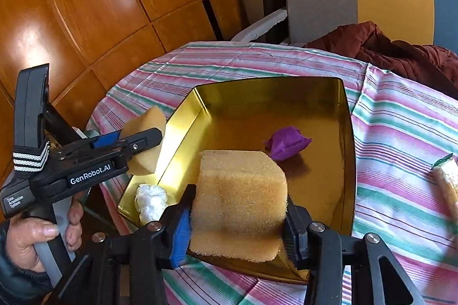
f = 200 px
* **the purple packet located at (287, 141) ↔ the yellow sponge located at (240, 202) distance:** 16.0 cm
* **the yellow sponge located at (240, 202) distance from lens:** 9.0 cm
* **the purple packet_width:** 4.6 cm
* **closest to lens, the gold metal tray or the purple packet:** The purple packet
